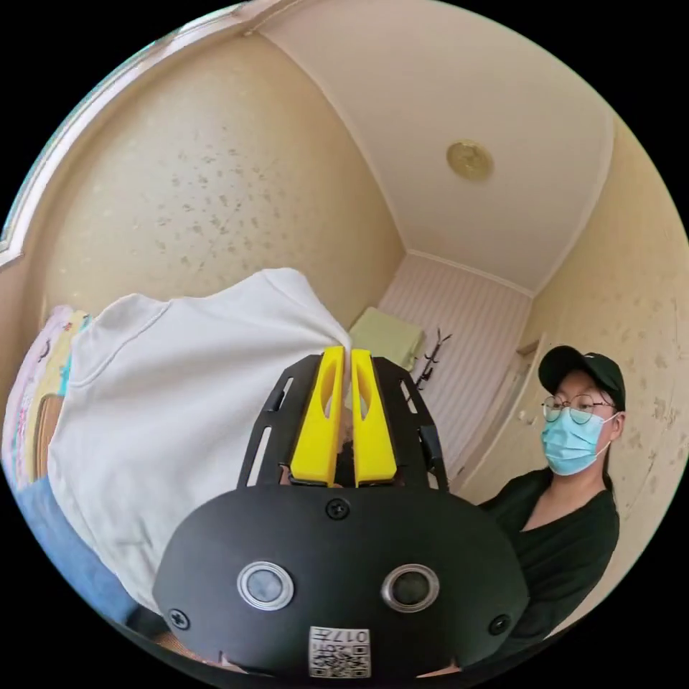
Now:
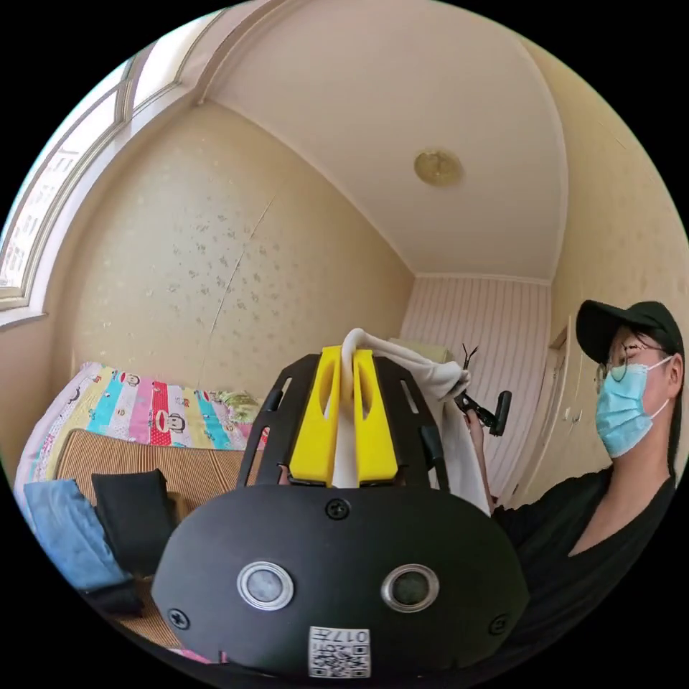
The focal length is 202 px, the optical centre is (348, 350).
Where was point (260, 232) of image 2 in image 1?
[268, 172]
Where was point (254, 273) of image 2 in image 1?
[253, 216]
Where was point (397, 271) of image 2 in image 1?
[391, 244]
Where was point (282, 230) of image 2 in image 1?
[291, 176]
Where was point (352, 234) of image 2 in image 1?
[358, 197]
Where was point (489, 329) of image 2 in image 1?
[466, 320]
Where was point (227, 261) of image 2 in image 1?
[227, 200]
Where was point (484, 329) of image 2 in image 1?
[461, 319]
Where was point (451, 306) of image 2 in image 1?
[435, 290]
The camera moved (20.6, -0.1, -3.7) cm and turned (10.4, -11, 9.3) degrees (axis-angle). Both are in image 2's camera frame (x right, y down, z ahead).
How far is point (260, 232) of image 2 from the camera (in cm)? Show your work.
Same point in image 1: (268, 172)
Lens distortion: too large to triangulate
Estimated depth ~ 148.0 cm
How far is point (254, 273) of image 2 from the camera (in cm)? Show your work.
Same point in image 1: (253, 216)
Lens distortion: too large to triangulate
Estimated depth ~ 153.2 cm
